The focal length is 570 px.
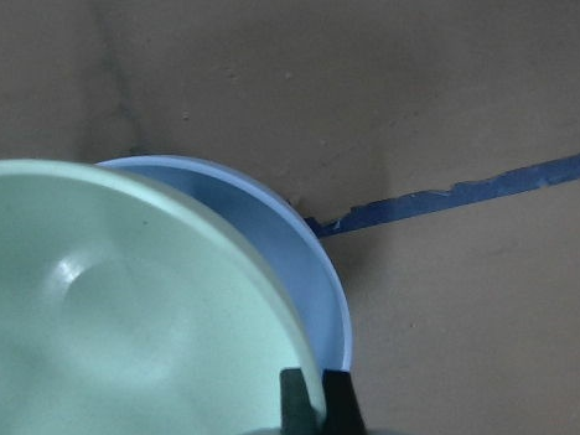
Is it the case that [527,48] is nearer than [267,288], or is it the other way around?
[267,288]

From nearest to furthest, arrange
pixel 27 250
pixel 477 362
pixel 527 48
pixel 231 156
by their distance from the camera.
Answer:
pixel 27 250, pixel 527 48, pixel 231 156, pixel 477 362

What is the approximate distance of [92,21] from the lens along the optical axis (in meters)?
0.23

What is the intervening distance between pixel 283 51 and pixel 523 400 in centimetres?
18.8

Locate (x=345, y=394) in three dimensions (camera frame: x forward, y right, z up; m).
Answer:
(0.143, 0.013, -0.043)

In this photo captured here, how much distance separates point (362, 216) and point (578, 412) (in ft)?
0.44

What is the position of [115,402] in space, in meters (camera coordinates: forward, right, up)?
(0.187, -0.056, -0.060)

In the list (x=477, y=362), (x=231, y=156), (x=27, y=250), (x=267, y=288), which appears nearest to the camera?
(x=267, y=288)

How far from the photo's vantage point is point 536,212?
0.24 metres

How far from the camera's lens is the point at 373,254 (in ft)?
0.81

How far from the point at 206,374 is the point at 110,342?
0.03 metres

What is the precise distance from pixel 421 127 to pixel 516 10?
54 mm

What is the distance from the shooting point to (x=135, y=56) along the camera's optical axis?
0.23 m

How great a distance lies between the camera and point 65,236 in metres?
0.17

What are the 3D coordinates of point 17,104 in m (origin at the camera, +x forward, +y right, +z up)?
(0.240, -0.116, 0.048)

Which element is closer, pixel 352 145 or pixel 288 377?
pixel 288 377

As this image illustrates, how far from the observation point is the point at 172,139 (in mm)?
238

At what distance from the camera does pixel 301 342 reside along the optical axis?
139mm

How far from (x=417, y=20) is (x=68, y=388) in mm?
179

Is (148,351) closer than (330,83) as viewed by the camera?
Yes

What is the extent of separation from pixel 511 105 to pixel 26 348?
0.19 metres

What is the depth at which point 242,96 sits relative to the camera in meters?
0.23

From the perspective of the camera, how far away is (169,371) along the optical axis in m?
0.18
